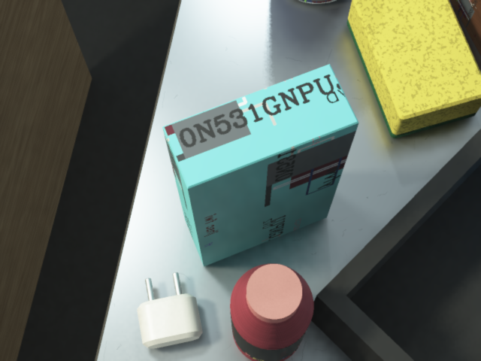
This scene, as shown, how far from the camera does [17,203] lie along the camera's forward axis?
1.25 metres

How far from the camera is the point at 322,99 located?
1.377ft

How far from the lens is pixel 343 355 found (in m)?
0.55

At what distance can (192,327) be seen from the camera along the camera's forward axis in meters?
0.53

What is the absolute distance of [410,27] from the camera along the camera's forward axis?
58.5 cm

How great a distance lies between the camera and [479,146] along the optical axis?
0.52 meters

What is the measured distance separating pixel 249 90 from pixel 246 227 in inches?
5.37

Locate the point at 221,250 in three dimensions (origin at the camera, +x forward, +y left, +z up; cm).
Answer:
(54.3, 1.3, -4.7)

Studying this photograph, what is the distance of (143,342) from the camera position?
533 mm

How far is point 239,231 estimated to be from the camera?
517 mm

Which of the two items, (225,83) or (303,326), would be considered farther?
(225,83)

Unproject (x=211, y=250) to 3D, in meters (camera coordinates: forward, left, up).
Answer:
(0.534, 0.019, -0.047)

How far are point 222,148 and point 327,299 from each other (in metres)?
0.13

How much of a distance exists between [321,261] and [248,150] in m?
0.18

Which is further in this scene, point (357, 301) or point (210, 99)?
point (210, 99)

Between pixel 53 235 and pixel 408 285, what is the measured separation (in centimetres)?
100.1
